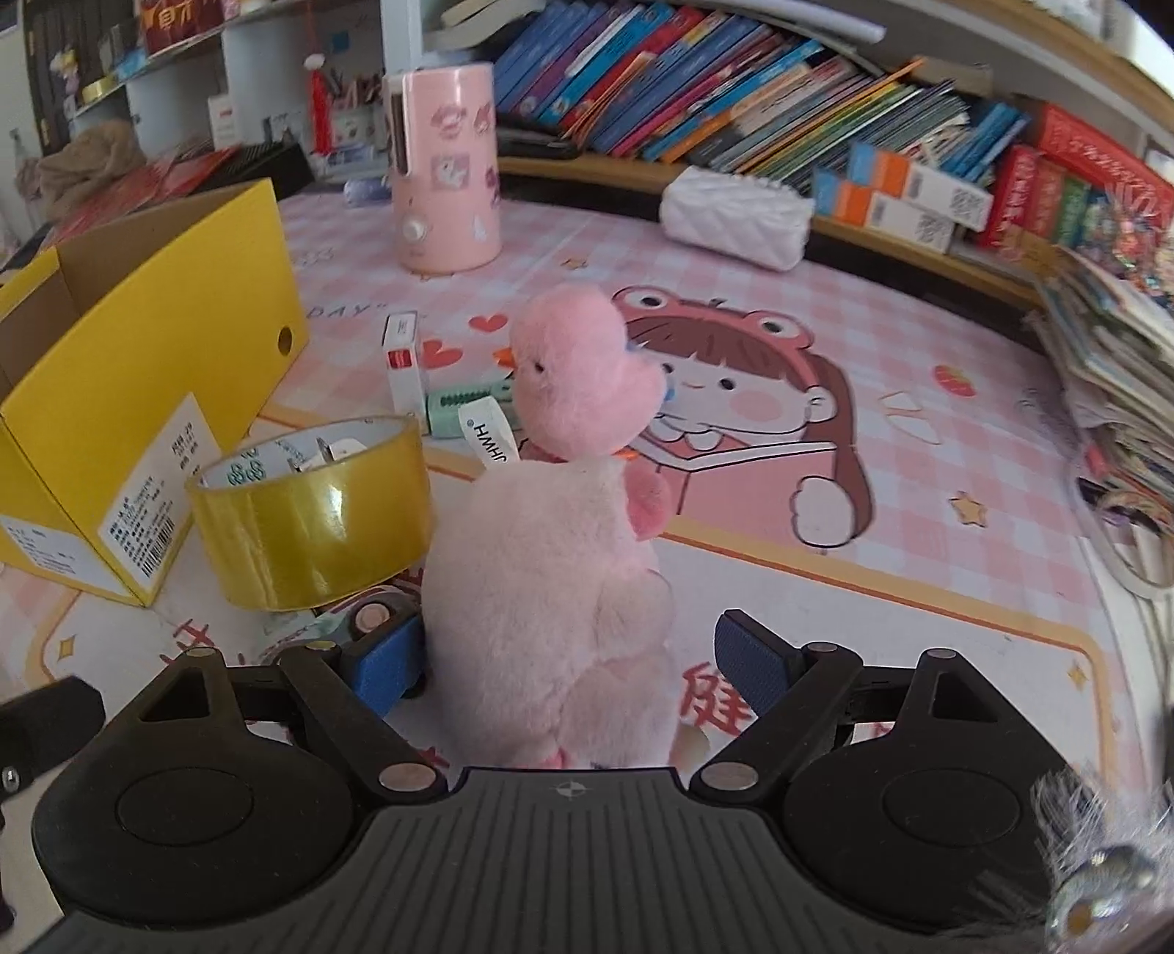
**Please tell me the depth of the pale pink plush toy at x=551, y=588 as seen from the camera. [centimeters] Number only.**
12.5

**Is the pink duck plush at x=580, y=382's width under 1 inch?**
No.

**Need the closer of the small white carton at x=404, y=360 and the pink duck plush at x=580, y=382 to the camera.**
pink duck plush

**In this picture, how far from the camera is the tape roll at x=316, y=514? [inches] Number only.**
5.8

